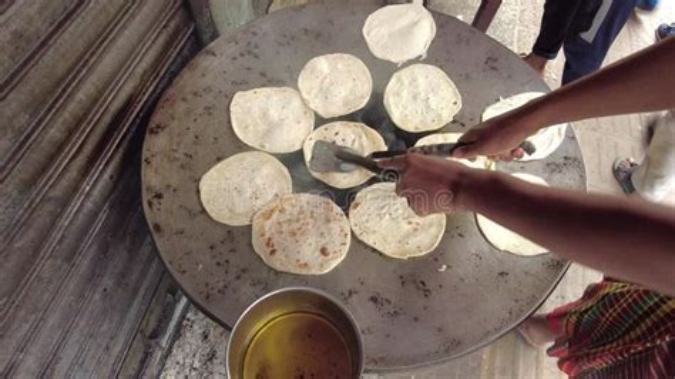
The flat chapati at (301,234) has a depth from the camera of 112.3 centimeters.
The physical width of the flat chapati at (301,234) comes out to 15.5 centimeters.
